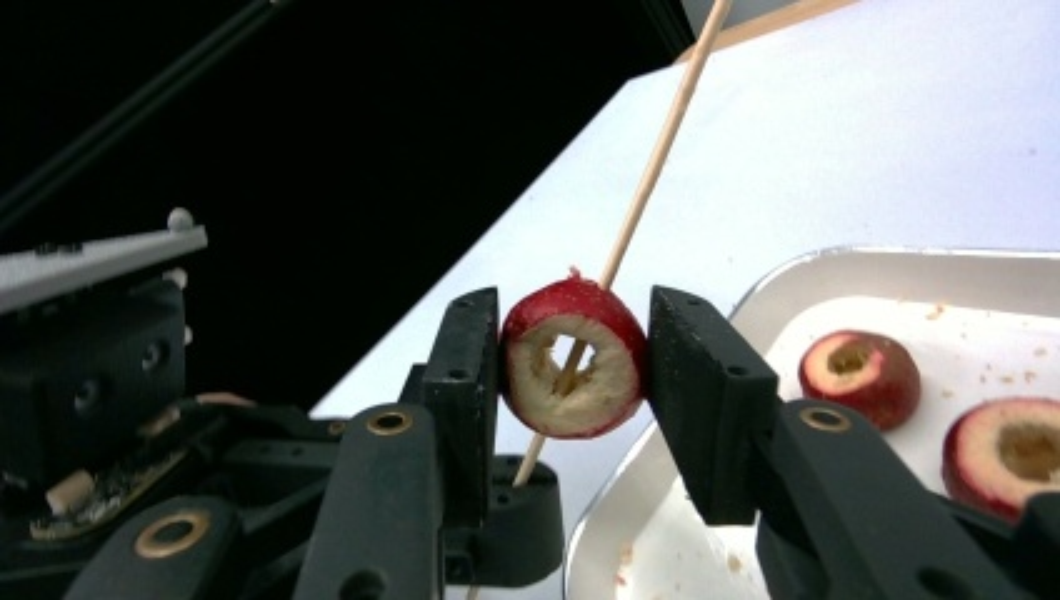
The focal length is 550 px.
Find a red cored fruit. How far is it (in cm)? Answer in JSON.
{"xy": [571, 308], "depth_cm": 8.5}
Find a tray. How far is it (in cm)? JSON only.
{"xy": [966, 303], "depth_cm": 15.7}
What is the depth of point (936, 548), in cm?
4.8
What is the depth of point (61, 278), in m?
0.115
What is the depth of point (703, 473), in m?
0.075
